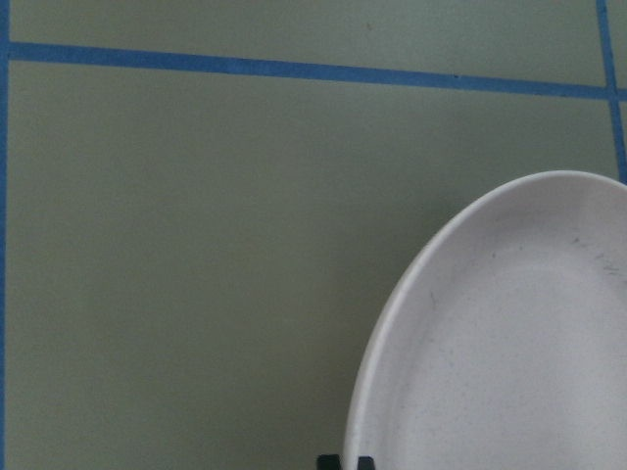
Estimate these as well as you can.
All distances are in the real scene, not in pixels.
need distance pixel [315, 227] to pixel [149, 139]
~104 millimeters
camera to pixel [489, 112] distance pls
~309 millimeters
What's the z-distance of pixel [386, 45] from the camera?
~294 millimeters
